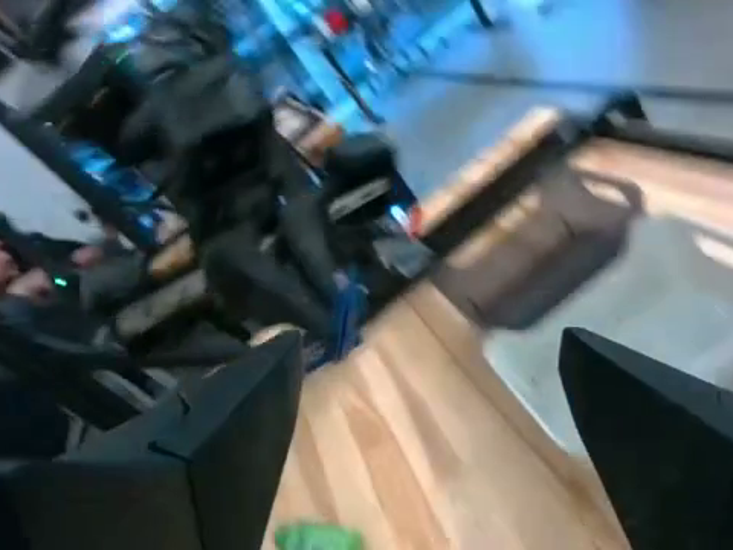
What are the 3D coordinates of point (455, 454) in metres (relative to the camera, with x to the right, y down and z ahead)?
(0.083, 0.165, 0.455)

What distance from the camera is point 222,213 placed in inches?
10.74

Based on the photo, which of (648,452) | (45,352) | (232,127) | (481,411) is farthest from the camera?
(45,352)

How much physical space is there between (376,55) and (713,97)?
3.05m

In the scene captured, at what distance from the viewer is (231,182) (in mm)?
277

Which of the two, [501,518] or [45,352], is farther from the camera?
[45,352]

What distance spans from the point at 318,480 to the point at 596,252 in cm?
36.4

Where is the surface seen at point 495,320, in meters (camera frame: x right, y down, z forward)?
(0.113, 0.039, 0.430)

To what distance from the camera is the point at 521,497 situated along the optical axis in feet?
1.28

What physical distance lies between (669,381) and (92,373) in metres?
0.65

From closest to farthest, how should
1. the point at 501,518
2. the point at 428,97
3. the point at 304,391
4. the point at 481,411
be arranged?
the point at 501,518, the point at 481,411, the point at 304,391, the point at 428,97

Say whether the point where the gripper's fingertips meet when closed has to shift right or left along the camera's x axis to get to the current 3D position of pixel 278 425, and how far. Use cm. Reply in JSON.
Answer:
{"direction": "left", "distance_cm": 3.2}

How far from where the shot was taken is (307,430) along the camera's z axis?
1.985 feet

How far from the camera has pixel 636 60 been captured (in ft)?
8.60

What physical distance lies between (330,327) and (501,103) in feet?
10.98

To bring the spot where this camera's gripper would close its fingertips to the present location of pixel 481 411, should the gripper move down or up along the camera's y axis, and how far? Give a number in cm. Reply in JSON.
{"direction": "down", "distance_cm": 11.3}

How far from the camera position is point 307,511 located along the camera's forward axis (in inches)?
20.21

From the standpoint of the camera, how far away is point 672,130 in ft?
1.92

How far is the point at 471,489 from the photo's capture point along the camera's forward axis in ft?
1.38

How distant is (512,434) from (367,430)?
17.2 cm

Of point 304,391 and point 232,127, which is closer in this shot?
point 232,127

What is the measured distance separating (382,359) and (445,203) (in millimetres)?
292

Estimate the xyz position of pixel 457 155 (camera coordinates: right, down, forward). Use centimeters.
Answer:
(56.8, -74.5, 306.9)

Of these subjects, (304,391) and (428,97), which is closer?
(304,391)

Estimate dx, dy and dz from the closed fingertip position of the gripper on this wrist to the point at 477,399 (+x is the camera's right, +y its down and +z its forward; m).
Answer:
(0.093, 0.104, 0.376)

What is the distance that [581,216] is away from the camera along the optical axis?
543 mm

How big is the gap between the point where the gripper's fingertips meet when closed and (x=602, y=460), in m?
0.04
